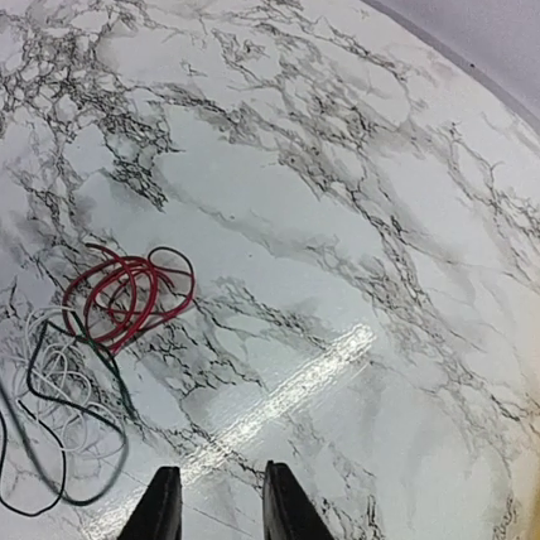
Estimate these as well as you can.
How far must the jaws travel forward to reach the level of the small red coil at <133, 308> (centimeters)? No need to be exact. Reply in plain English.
Around 20 cm forward.

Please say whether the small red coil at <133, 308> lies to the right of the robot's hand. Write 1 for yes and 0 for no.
0

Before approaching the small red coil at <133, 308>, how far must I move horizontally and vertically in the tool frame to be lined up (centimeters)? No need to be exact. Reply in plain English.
It's 6 cm left and 7 cm down.

